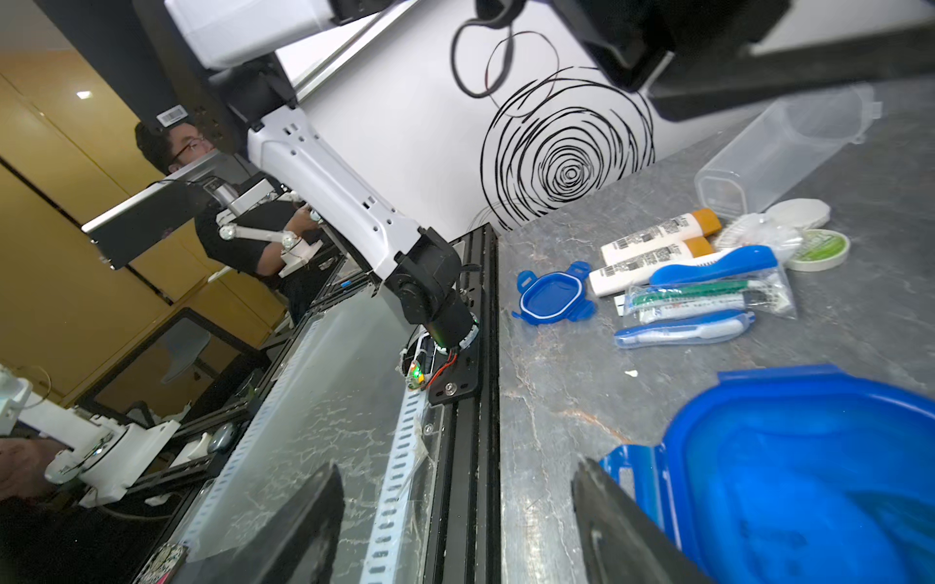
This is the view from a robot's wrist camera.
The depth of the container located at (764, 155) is 34.4 centimetres.
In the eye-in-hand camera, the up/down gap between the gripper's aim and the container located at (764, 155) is 5.4 centimetres up.
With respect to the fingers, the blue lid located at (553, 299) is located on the right.
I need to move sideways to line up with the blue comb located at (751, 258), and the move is 26.2 centimetres right.
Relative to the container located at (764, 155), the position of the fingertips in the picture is lower.
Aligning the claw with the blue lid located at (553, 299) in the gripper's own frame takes 12.1 centimetres right and 11.2 centimetres down.
